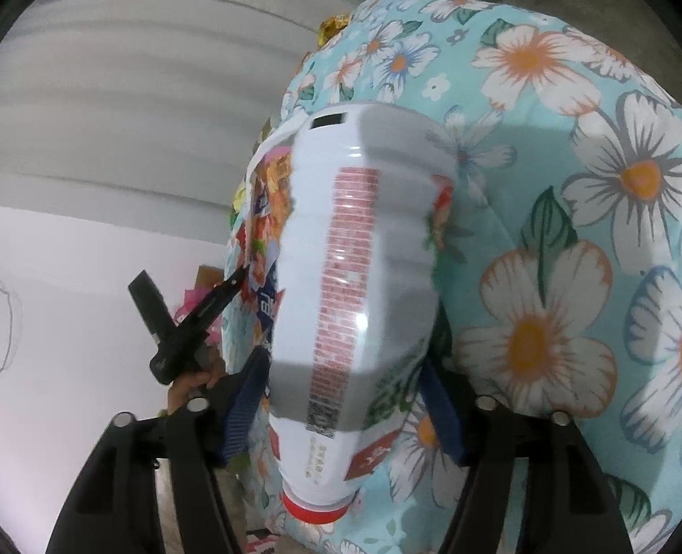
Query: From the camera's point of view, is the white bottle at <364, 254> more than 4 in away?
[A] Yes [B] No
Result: [B]
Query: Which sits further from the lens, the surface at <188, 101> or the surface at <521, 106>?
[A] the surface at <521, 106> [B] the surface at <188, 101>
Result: [B]
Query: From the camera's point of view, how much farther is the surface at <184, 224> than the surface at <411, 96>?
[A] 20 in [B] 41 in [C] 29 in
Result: [B]
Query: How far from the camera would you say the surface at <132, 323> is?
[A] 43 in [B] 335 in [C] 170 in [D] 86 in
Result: [A]
